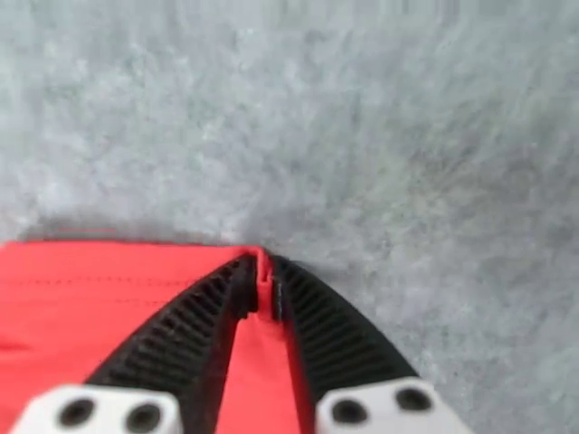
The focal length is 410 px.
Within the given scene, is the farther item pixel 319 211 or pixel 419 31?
pixel 319 211

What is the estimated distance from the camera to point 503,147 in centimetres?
10.0

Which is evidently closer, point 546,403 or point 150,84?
point 150,84

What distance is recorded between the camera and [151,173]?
4.21 inches

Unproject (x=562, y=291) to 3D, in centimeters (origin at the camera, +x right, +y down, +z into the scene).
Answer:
(7.9, 2.3, 11.8)

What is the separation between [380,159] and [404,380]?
0.051 meters

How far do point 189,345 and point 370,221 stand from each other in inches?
2.18

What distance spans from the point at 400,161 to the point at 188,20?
0.194 ft

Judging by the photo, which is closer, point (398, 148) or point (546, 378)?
point (398, 148)

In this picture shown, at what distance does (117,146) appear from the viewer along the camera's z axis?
104 mm

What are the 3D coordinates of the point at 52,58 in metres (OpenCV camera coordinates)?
(-0.054, -0.035, 0.095)

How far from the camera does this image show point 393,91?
0.095 m

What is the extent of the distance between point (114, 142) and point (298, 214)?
1.99 inches

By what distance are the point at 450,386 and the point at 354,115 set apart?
0.097 m

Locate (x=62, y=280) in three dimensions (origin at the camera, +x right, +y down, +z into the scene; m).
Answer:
(-0.065, 0.020, 0.120)

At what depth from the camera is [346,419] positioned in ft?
0.244

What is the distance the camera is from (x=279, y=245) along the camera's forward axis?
0.378 feet

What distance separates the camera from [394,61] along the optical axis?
0.303 ft

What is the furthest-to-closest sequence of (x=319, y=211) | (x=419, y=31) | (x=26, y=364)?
(x=26, y=364), (x=319, y=211), (x=419, y=31)

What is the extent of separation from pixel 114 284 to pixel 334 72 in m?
0.085

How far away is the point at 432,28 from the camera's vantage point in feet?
0.292

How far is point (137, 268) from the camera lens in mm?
118

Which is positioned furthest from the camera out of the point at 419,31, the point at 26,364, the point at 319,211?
the point at 26,364
